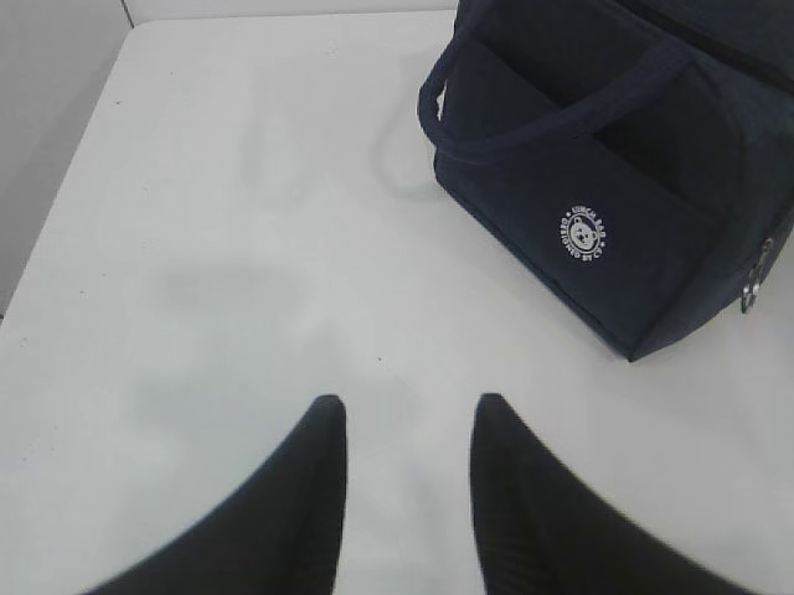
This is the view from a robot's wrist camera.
- Which is it in the photo: is the bag at pixel (x=613, y=135) up or down from the white round logo?
= up
- Quick check: if the gripper pushes 40 centimetres straight ahead, do the fingertips go beyond the white round logo? Answer yes or no.
= Yes.
- Would you say the claw sits to the left of the bag at pixel (x=613, y=135)? Answer yes or no.
= Yes.
